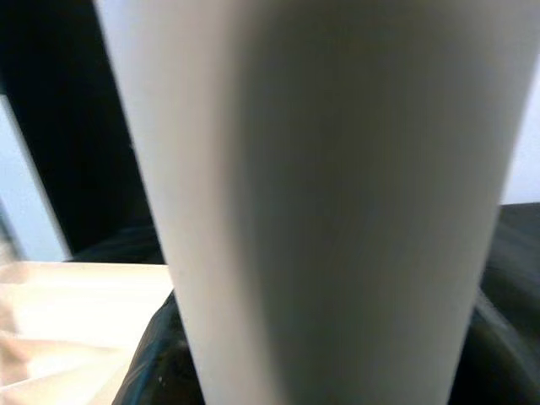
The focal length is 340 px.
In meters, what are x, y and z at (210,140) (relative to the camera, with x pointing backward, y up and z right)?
(-0.043, 0.007, -0.008)

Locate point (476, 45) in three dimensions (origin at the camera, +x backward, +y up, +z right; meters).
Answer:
(-0.039, 0.018, 0.024)

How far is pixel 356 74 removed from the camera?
3.8 centimetres

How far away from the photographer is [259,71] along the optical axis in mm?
39

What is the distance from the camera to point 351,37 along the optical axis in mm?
36

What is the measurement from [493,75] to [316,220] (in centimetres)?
2.8

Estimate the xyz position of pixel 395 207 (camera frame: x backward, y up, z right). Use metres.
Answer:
(-0.045, -0.001, 0.016)

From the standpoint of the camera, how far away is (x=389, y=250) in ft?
0.154

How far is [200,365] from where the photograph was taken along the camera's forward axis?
0.063 m

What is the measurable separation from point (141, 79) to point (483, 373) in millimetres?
75

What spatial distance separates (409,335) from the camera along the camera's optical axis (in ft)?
0.183

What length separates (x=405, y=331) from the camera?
0.055 metres

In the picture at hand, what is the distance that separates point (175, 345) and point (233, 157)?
41 millimetres

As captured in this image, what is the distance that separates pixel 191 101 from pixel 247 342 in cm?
3.9

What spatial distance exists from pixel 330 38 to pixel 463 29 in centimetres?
1.6

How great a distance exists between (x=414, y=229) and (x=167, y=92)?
38 millimetres

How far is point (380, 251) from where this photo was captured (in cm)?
4.7

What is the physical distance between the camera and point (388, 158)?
0.042 metres
